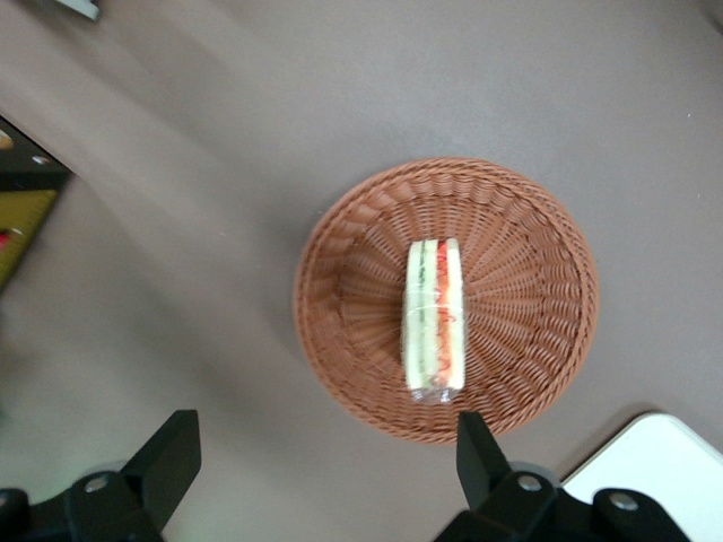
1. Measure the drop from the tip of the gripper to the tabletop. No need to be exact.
0.32 m.
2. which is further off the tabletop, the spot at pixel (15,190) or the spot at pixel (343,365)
The spot at pixel (15,190).
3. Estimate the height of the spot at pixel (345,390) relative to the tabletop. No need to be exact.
0.05 m.
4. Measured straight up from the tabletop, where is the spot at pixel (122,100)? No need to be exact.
0.00 m.
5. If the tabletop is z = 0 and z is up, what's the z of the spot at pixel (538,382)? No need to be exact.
0.04 m.
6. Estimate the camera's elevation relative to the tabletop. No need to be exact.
0.47 m.
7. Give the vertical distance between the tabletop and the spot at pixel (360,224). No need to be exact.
0.02 m.
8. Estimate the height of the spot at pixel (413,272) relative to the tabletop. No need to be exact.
0.05 m.
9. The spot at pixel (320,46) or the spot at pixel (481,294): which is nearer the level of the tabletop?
The spot at pixel (320,46).
